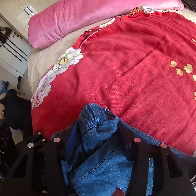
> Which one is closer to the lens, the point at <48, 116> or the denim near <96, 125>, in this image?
the denim near <96, 125>
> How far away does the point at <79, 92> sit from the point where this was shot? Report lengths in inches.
6.6 inches
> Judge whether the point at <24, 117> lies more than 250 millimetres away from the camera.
yep
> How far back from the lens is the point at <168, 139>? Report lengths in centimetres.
8.8 centimetres
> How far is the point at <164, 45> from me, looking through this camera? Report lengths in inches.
5.1 inches
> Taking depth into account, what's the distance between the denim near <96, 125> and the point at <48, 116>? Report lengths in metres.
0.137 metres
